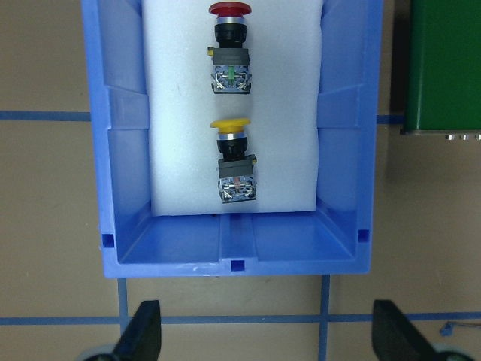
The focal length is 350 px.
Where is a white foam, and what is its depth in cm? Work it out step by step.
Pixel: (282, 43)
Edge pixels: (150, 107), (316, 107)
Apparent span = 316 - 150 = 166 px
Actual span ≈ 16.6 cm
Distance from the camera = focal length * actual span / apparent span = 350 * 16.6 / 166 = 35.0 cm
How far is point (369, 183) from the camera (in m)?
0.26
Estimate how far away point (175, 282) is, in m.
0.41
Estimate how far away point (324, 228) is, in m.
0.33
